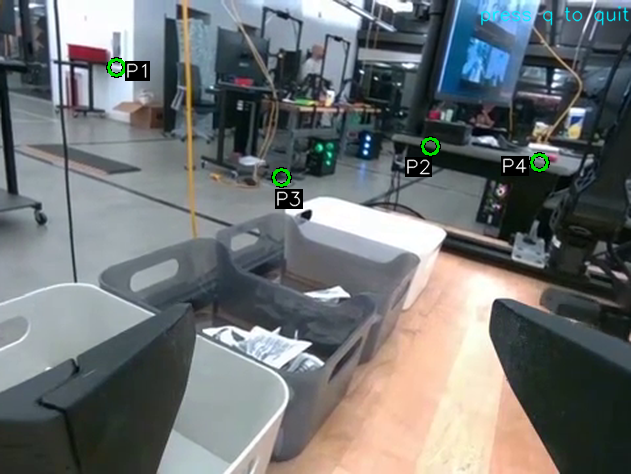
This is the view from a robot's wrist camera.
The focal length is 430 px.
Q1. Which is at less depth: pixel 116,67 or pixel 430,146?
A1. Pixel 430,146 is closer.

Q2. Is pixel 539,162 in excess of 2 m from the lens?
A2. No.

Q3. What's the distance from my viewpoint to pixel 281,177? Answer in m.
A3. 3.67 m or so.

